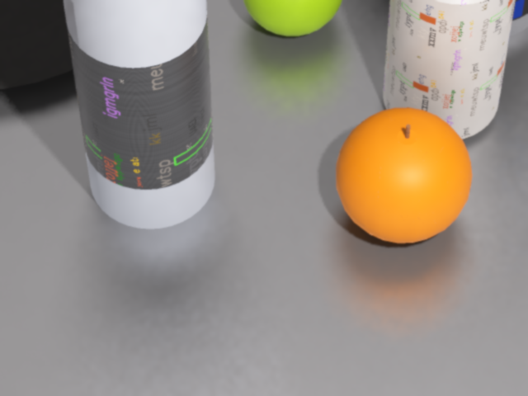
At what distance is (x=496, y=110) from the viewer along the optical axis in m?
1.104

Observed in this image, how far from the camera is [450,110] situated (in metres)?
1.067

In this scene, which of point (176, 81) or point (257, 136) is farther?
point (257, 136)

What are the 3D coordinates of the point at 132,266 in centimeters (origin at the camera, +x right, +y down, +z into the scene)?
(-7.7, 4.0, 104.7)

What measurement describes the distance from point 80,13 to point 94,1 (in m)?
0.015

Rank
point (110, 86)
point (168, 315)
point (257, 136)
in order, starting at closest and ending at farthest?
point (110, 86) → point (168, 315) → point (257, 136)

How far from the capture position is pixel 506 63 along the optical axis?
44.71 inches

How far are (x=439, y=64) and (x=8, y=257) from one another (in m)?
0.277

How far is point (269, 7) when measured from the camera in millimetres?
1111

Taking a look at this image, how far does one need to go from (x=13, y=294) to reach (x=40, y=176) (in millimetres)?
86

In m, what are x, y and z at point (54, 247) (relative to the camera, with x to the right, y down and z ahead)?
(-0.124, 0.029, 1.056)

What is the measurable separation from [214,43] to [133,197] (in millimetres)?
154

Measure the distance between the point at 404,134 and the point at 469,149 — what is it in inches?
3.83

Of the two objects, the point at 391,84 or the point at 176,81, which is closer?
the point at 176,81

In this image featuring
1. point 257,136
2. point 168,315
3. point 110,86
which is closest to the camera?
point 110,86

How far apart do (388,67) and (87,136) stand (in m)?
0.190

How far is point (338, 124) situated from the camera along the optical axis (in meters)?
1.108

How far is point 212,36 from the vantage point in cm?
115.0

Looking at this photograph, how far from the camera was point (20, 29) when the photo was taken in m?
1.150

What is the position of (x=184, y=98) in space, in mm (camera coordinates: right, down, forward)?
(-44, -54, 977)

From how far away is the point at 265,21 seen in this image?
112.2 cm

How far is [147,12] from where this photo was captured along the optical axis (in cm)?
91.0

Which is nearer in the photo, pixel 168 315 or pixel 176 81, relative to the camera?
pixel 176 81
